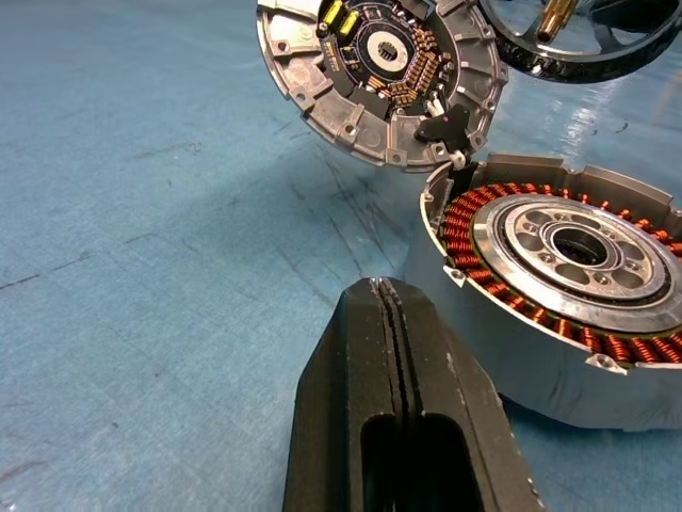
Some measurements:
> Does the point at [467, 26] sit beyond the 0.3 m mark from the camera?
no
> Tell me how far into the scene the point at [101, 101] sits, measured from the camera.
approximately 0.204 m
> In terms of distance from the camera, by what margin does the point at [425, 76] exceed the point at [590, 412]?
approximately 0.051 m
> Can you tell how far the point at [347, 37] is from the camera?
approximately 0.133 m
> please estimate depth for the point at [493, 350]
approximately 0.097 m
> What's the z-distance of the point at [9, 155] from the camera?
approximately 0.160 m
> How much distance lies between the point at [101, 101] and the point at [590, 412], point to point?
approximately 0.234 m
